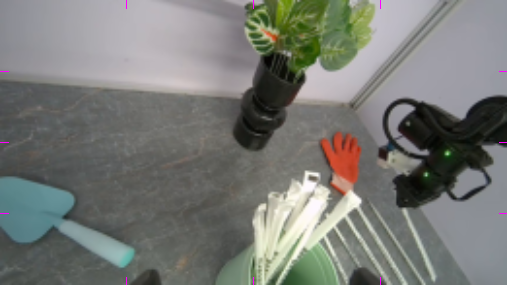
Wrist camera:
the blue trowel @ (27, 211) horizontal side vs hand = left
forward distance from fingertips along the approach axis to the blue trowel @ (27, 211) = 153 mm
